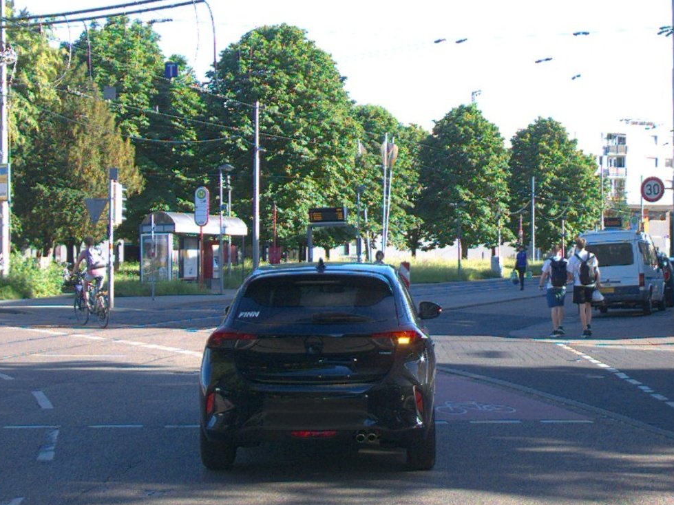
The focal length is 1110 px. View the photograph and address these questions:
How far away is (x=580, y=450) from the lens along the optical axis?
8752mm

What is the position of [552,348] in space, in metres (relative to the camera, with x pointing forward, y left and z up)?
(18.23, -3.56, -1.52)

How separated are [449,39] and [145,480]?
1744 cm

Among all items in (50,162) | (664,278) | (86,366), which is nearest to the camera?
(86,366)

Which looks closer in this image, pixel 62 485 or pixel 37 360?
pixel 62 485

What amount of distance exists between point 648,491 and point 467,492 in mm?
1184

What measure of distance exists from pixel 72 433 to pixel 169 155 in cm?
5227

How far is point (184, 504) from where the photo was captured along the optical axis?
723 cm

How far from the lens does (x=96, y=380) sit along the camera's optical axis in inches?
534

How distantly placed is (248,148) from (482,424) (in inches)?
1910

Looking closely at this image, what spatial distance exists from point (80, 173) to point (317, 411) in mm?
41754

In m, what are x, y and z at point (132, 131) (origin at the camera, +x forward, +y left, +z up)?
(58.07, 10.53, 5.95)

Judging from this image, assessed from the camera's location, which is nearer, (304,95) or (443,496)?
(443,496)

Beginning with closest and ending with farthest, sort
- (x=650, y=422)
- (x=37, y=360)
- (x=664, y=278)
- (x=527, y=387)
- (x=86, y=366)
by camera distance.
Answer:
(x=650, y=422) < (x=527, y=387) < (x=86, y=366) < (x=37, y=360) < (x=664, y=278)

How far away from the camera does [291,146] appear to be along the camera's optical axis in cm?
5792

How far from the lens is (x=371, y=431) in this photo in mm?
7550

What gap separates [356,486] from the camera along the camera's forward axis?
7.29m

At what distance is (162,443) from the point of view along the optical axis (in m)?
9.11

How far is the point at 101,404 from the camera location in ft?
37.8

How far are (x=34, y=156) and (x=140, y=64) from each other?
12785 mm

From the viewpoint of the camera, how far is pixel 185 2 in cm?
2629

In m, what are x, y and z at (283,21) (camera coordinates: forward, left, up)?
(61.53, 2.93, 12.13)

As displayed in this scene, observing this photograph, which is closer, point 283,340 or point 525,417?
point 283,340
